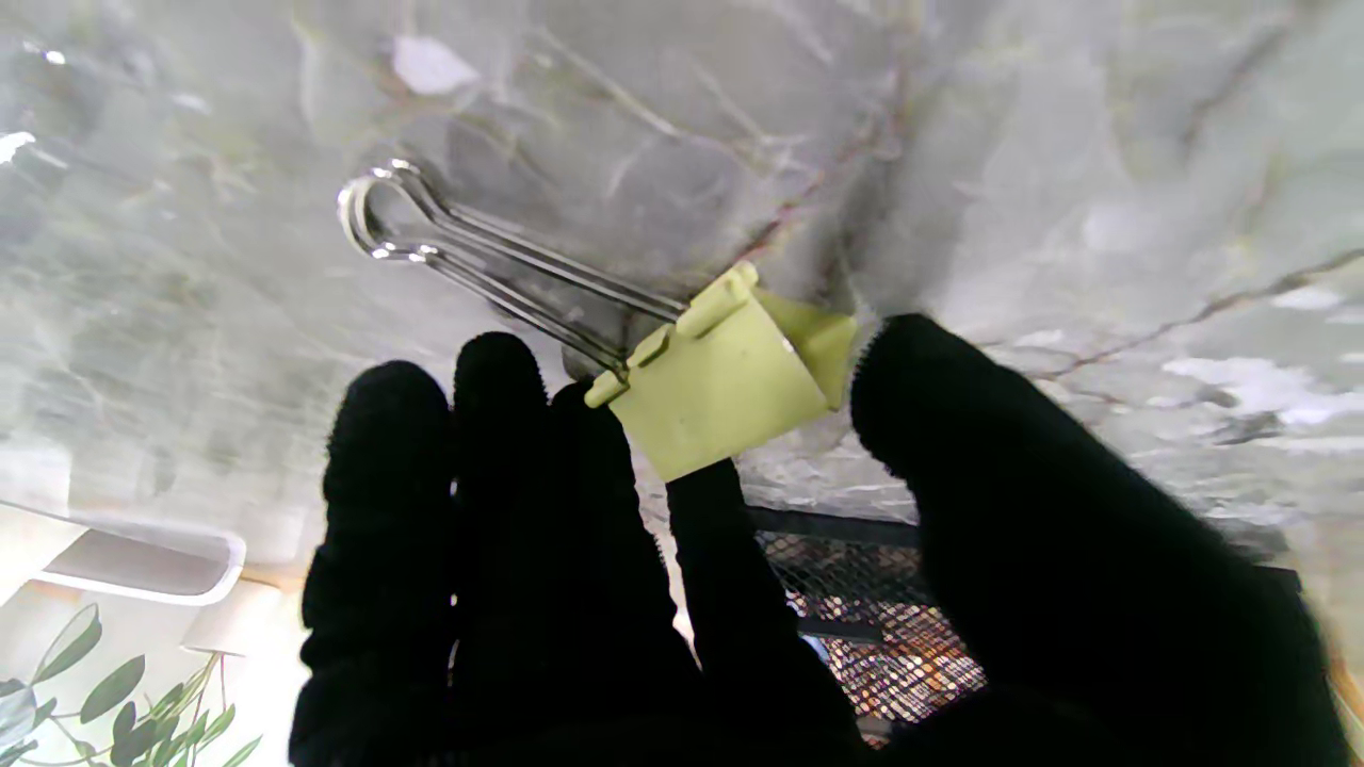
| breadth of the yellow-green binder clip at (725, 385) (centimeters) | 2.6 |
